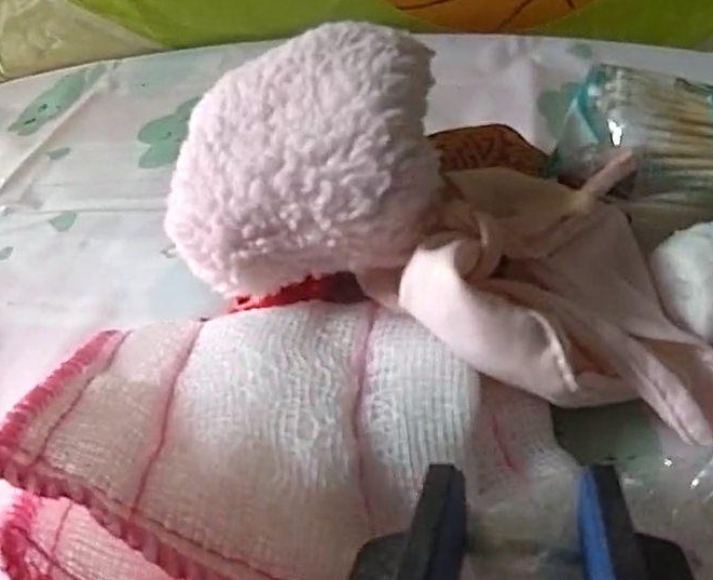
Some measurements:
estimated depth of the surface at <528, 164>: 19.0 centimetres
the surface at <50, 9> depth estimate: 33.7 centimetres
range to the surface at <562, 466>: 13.6 centimetres
camera range to the surface at <261, 536>: 10.9 centimetres
the surface at <58, 416> camera range: 11.9 centimetres
